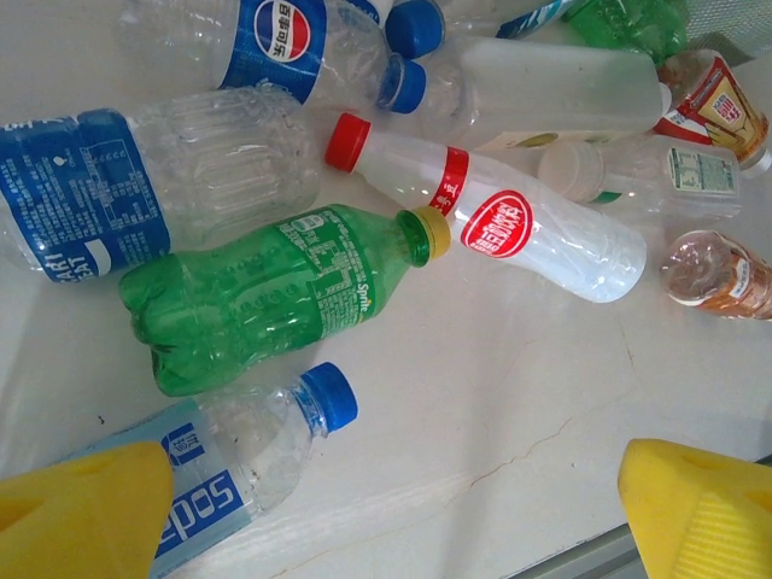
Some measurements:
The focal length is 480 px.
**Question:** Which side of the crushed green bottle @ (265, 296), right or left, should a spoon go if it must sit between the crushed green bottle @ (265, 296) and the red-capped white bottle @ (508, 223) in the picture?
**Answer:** Right.

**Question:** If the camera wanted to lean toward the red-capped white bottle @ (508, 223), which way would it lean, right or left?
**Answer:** Right.

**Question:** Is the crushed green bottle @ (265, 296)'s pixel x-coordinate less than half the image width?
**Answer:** Yes.

